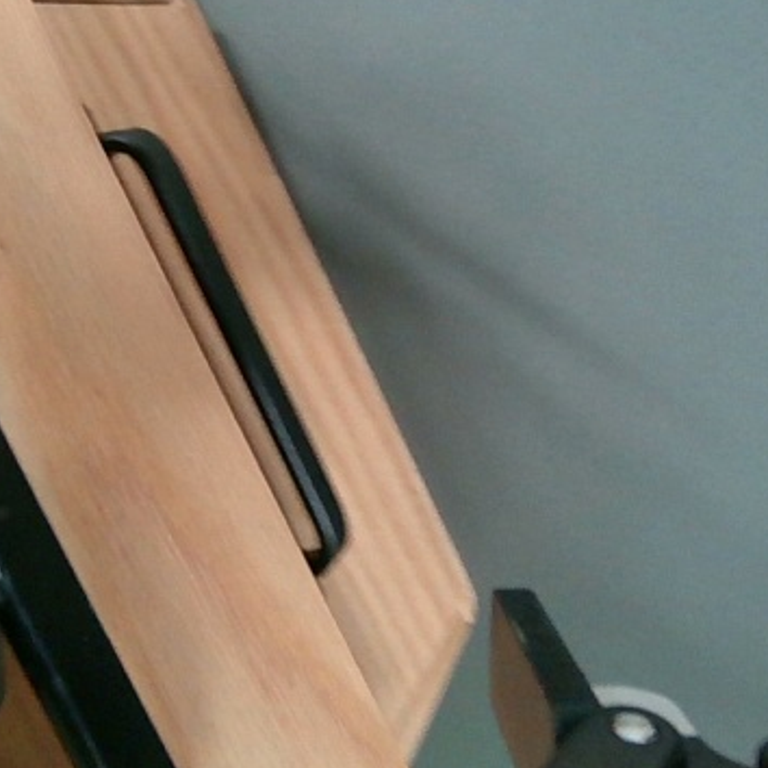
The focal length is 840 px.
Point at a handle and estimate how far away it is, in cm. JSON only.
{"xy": [139, 144], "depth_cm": 27.7}
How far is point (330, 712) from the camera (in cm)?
23.1
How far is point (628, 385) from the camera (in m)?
0.356
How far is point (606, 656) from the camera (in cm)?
40.1
